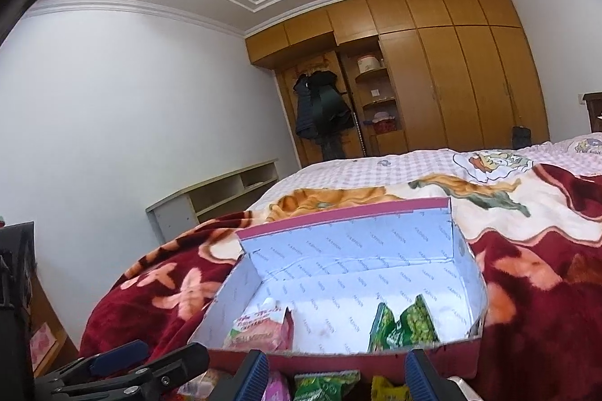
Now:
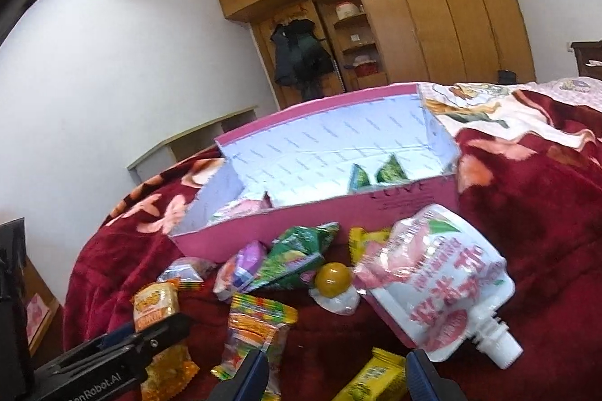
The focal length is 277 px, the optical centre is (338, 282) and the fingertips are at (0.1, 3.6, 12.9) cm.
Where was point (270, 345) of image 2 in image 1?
out of view
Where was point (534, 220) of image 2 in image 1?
[550, 371]
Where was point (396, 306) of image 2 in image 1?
out of view
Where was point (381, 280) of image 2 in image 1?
out of view
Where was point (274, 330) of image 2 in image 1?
out of view
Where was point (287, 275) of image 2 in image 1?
out of view
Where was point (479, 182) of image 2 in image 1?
[501, 320]
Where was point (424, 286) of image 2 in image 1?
out of view
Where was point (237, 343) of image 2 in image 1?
out of view
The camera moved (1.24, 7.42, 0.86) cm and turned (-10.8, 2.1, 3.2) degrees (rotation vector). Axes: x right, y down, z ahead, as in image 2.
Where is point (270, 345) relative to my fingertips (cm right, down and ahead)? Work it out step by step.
Same point in image 1: out of view, so can't triangulate
Depth by eye ~ 14.3 cm
Right of the camera ~ -3.7 cm
Down from the camera ~ 3.3 cm
From the fingertips = (right, down, depth) - fingertips = (-3.7, 3.3, 14.3) - (0.1, 3.6, 12.9) = (-3.8, -0.3, 1.4) cm
Between the fingers? maybe
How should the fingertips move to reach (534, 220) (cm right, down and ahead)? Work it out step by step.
Same point in image 1: (550, 371)
Lens distortion: too large to triangulate
Depth by eye ~ 16.2 cm
Right of the camera ~ 14.4 cm
Down from the camera ~ -4.6 cm
From the fingertips = (right, down, depth) - fingertips = (14.4, -4.6, 16.2) - (0.1, 3.6, 12.9) = (14.3, -8.2, 3.3) cm
Between the fingers? no
